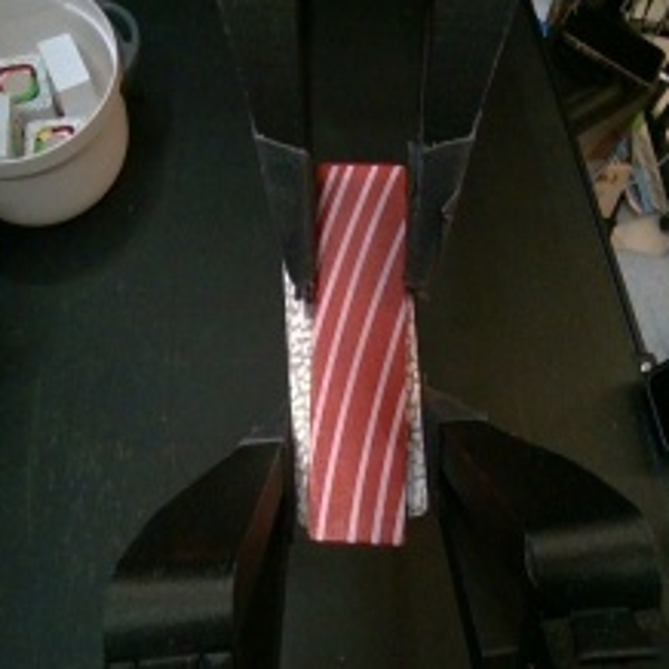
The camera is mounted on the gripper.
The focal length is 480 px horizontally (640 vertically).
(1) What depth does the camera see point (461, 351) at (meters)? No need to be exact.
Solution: ~0.36 m
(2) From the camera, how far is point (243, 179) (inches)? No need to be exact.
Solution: ~15 in
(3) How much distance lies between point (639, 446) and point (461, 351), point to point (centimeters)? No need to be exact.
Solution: ~14 cm
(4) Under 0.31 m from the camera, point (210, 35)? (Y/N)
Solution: N
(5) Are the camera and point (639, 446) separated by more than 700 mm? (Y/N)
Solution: N
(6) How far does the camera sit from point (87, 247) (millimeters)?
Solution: ~348 mm
